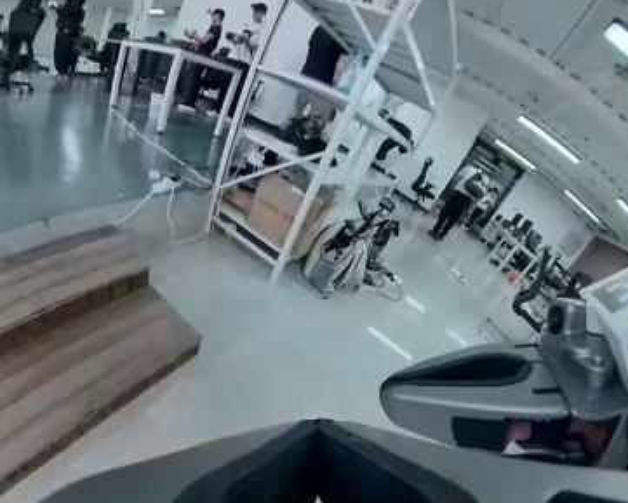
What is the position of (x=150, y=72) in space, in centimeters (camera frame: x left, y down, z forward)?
(284.4, -330.9, 388.6)

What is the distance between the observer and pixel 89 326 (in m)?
0.714

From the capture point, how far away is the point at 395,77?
1.924m

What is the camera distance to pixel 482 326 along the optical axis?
2371 mm

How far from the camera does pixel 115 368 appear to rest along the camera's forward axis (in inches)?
25.61

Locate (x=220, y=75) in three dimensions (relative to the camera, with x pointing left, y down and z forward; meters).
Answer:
(1.554, -3.039, 4.024)

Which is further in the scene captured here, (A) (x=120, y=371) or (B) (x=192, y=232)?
(B) (x=192, y=232)

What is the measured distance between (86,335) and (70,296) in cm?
13.9

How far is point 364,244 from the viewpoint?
1622 millimetres

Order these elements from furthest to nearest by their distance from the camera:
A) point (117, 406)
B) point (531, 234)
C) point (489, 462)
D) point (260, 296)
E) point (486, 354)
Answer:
point (531, 234) > point (260, 296) > point (117, 406) > point (486, 354) > point (489, 462)

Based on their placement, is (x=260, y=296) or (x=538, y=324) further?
(x=538, y=324)

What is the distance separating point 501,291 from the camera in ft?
12.885

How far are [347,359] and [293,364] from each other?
0.316m

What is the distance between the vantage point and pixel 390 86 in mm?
2344

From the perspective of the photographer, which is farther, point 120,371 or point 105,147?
point 105,147

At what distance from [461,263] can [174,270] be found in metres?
4.154

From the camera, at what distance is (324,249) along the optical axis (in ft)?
5.124

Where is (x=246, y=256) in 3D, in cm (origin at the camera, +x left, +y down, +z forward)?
(42.2, 2.7, 160.9)

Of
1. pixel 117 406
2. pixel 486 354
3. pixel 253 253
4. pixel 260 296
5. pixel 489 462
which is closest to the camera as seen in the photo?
pixel 489 462

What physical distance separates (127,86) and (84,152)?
3283mm

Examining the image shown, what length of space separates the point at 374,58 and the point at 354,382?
145.1 cm

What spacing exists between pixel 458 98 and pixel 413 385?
6.976 metres

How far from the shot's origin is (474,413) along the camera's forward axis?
98 millimetres
